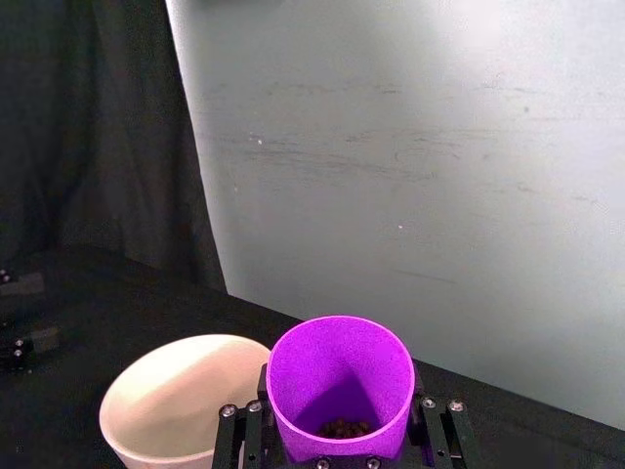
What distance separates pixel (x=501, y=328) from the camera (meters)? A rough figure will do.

0.67 m

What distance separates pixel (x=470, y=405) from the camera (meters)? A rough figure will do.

0.37 m

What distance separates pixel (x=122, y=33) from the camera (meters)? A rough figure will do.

0.75 m

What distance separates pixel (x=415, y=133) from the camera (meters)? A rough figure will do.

0.64 m

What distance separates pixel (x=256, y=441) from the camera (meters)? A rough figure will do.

0.12 m

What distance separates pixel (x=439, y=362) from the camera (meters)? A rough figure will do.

0.75 m

